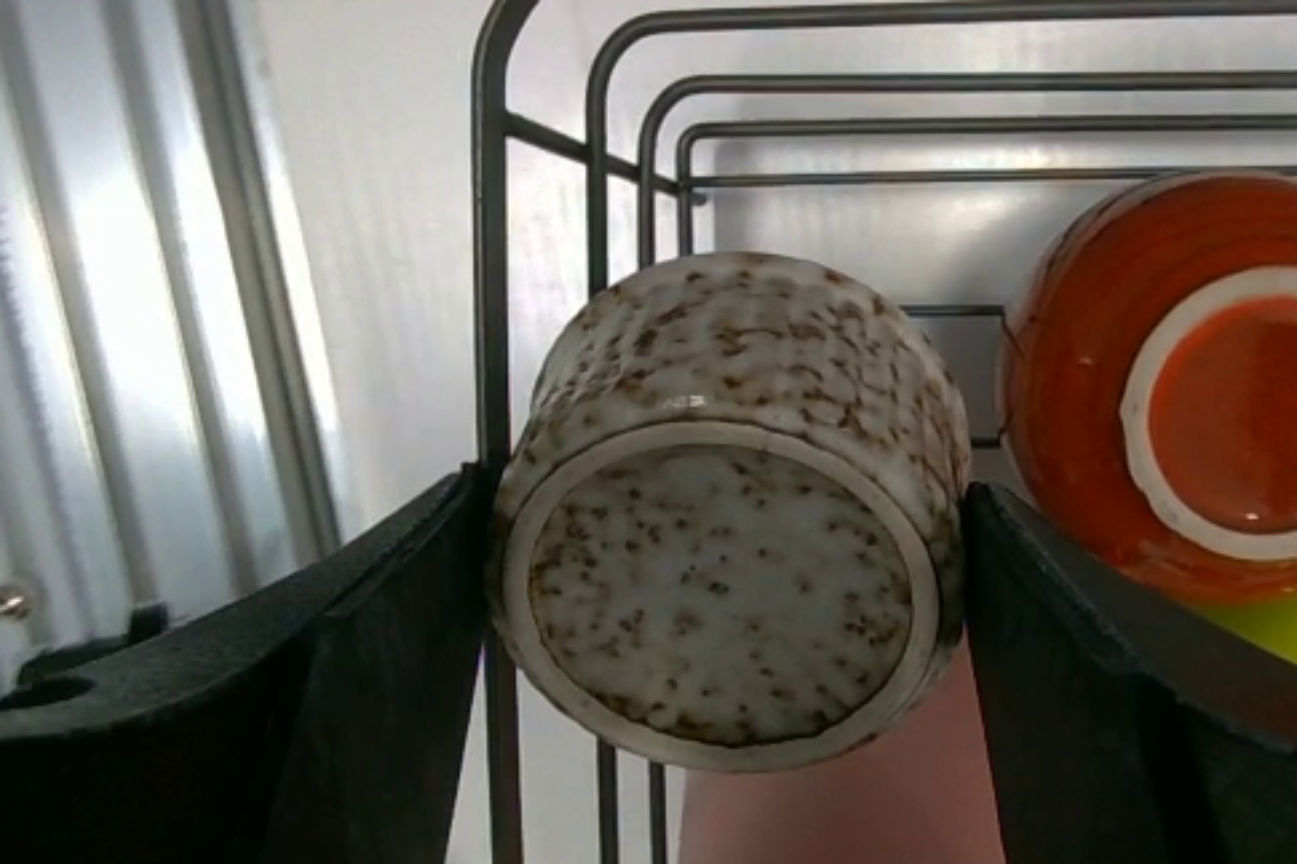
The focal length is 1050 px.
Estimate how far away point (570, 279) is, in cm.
25.9
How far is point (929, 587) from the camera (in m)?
0.129
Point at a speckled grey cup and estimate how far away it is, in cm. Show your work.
Position in the image: (731, 589)
Endpoints: (717, 769), (742, 254)
Span in the image = √((742 − 717)² + (769 − 254)²) = 516 px
True span ≈ 7.0 cm
Depth = focal length × true span ÷ span in the image = 1050 × 7.0 ÷ 516 = 14.2 cm
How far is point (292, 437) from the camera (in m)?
0.273
